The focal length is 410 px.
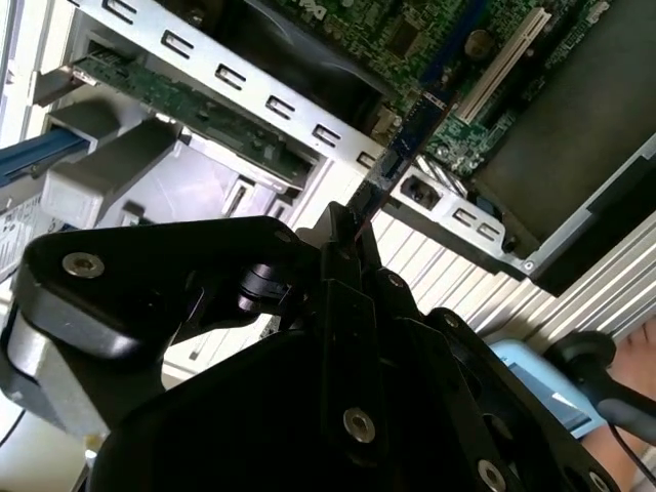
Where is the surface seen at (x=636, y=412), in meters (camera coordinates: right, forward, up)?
(0.314, 0.407, -0.170)

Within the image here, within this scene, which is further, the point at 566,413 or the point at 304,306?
the point at 566,413

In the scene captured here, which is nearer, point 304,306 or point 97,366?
point 97,366

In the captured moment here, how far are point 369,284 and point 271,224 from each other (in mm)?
35

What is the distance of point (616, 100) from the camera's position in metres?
0.243

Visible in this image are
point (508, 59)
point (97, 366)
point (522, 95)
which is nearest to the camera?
point (97, 366)

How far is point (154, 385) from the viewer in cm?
6.9

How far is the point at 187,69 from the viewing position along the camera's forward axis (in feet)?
0.512

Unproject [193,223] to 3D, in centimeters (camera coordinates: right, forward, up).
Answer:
(-3.2, 9.7, 0.5)

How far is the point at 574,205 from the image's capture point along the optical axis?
0.774 ft

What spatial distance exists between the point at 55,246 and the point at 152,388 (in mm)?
31

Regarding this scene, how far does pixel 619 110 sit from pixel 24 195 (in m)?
0.375

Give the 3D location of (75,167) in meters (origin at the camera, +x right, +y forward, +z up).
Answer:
(-0.138, 0.220, 0.042)

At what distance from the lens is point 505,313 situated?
1.429 feet

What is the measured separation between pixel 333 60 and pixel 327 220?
7.4 centimetres

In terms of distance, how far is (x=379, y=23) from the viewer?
0.288 meters

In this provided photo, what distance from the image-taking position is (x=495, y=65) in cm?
29.4

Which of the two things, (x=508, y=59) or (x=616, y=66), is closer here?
(x=616, y=66)

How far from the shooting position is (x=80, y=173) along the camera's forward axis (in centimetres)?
21.7

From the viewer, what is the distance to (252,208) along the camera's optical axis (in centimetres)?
36.3

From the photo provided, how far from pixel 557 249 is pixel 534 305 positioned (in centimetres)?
25.8

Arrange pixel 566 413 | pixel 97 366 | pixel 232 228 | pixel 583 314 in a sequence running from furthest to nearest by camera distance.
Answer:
pixel 566 413, pixel 583 314, pixel 232 228, pixel 97 366

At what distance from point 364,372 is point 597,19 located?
0.335 meters
